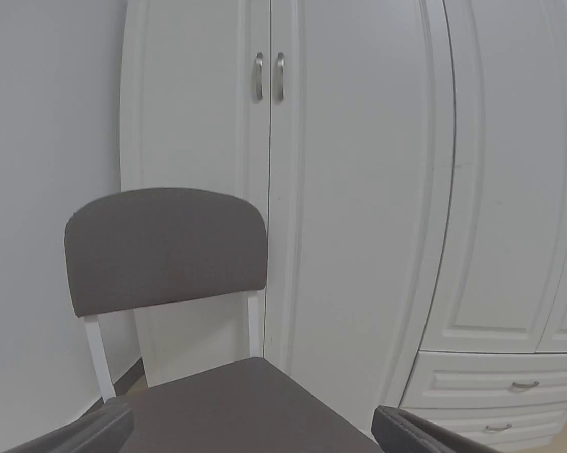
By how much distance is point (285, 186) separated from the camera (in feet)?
1.917

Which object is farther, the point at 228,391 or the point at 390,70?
the point at 390,70

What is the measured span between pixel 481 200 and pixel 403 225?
0.198 meters

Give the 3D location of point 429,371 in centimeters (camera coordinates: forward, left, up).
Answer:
(58.3, -39.6, -35.7)

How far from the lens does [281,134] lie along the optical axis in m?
0.573

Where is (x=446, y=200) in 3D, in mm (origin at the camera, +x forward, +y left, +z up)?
(548, -358, 68)

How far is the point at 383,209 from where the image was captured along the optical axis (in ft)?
1.859

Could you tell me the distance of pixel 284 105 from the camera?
564mm

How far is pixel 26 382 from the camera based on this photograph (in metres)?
0.424

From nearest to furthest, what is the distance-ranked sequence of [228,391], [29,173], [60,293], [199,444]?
[199,444] → [228,391] → [29,173] → [60,293]

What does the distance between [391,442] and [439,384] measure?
728mm

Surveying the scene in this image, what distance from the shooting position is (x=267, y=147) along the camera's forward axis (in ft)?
1.899

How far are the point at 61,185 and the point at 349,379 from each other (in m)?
0.998

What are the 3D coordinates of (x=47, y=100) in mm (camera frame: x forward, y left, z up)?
(557, 643, 401)

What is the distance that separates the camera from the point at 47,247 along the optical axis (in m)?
0.574

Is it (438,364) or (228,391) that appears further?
(438,364)

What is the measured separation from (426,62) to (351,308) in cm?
58.4

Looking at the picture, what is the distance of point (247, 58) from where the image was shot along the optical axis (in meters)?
0.559

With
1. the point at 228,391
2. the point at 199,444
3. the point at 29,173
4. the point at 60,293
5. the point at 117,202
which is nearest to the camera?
the point at 199,444

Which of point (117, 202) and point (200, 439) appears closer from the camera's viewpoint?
point (200, 439)

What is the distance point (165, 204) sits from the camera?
43.4 cm

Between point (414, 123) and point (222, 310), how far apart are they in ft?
2.028

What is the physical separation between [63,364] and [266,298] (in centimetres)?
68.0
